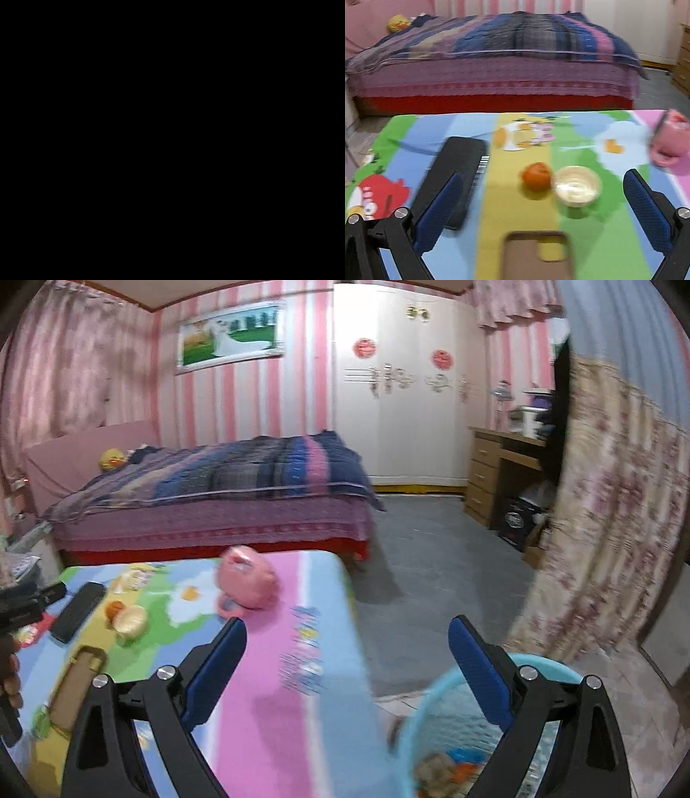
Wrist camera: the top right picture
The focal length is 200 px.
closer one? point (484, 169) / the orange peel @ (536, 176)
the orange peel @ (536, 176)

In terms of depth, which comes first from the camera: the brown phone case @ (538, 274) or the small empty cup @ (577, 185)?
the brown phone case

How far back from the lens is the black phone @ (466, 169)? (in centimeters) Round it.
around 28 cm

